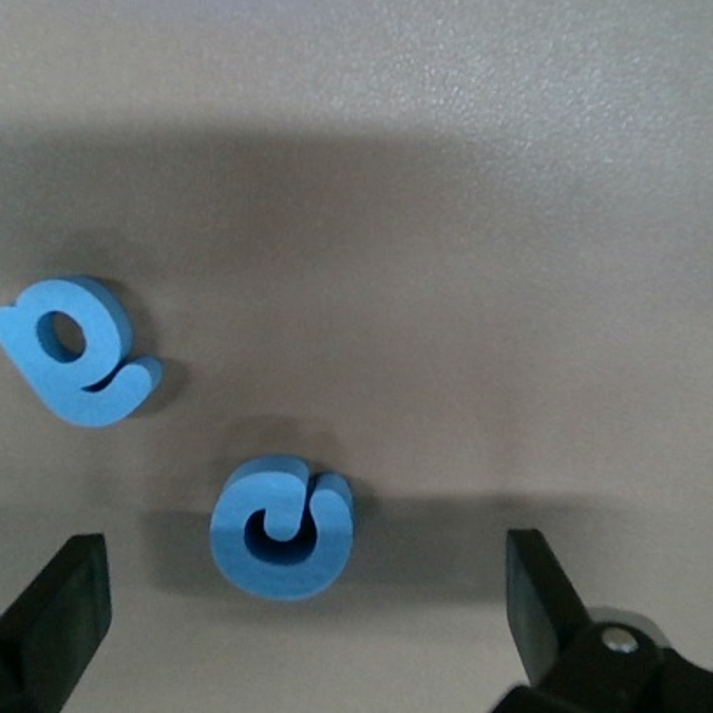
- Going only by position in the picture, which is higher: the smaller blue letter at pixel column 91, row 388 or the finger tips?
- The smaller blue letter at pixel column 91, row 388
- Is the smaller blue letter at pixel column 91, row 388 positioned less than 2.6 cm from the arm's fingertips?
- Nope
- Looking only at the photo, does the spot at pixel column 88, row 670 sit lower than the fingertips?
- Yep
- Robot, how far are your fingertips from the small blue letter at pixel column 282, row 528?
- Approximately 20 mm
